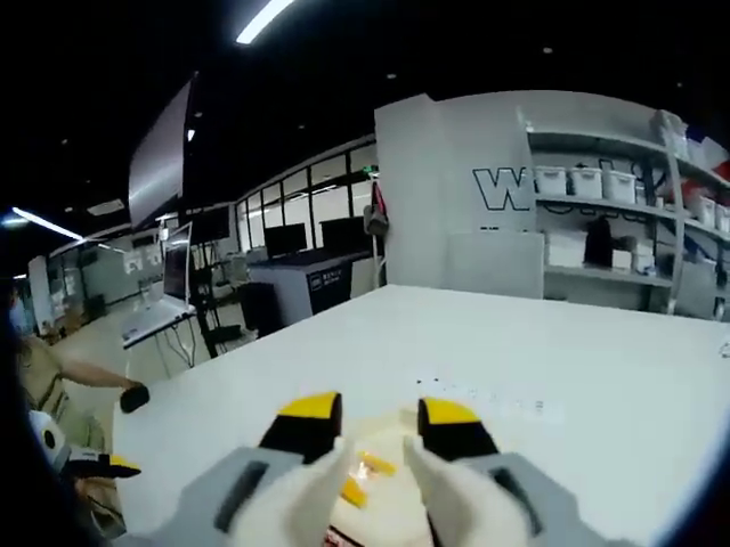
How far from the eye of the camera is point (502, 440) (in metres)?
0.26

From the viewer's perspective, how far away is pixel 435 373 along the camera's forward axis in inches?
17.53

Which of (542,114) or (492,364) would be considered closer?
(492,364)

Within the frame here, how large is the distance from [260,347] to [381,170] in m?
2.49

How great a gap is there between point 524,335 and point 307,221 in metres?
4.36

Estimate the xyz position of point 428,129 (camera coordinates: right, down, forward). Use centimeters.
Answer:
(53.9, -170.1, 210.2)

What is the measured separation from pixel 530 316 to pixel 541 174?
4.819 feet

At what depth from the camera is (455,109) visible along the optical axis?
78.81 inches

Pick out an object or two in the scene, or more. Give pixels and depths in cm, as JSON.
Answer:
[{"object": "tray", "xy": [402, 433], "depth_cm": 29.5}, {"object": "yellow snack", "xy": [376, 465], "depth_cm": 23.4}]

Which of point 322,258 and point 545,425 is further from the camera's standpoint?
point 322,258

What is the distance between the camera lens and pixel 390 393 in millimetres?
399

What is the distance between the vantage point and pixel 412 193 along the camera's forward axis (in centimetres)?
241.9

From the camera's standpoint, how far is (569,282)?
1.72m

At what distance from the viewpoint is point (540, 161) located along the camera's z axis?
1.67m

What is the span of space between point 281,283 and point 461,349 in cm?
218.7

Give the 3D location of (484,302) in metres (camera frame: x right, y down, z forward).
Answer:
(0.382, 0.049, 0.801)

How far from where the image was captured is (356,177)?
352.2 centimetres

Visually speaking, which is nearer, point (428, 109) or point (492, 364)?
point (492, 364)
